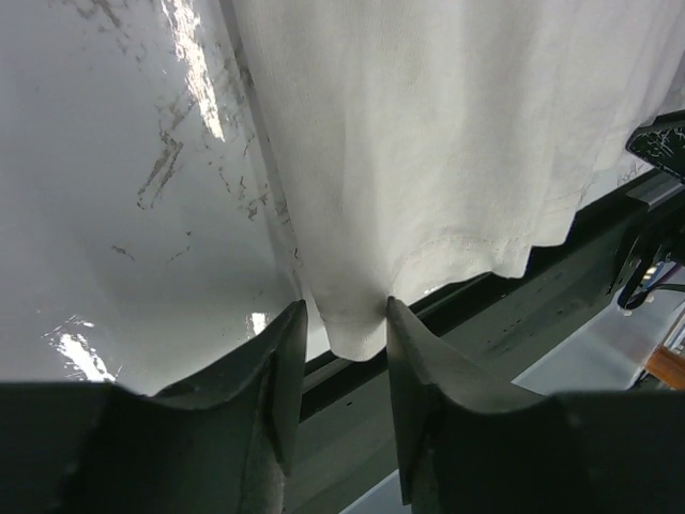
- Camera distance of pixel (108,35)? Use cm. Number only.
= 8.2
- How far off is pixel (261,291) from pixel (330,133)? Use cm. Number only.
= 5.9
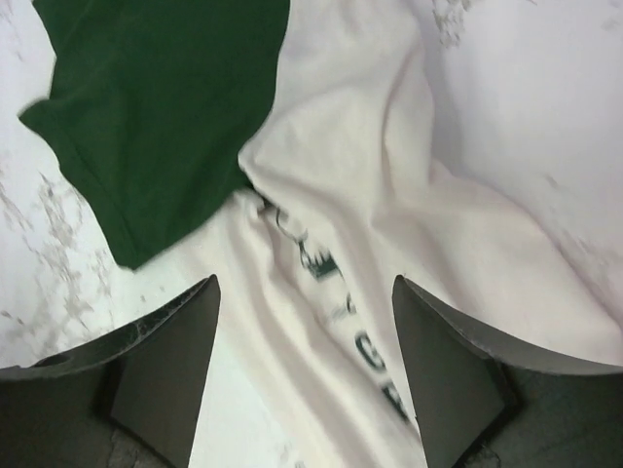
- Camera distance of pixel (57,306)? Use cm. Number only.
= 35.8
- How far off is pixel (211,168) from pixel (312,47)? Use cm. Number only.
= 11.6
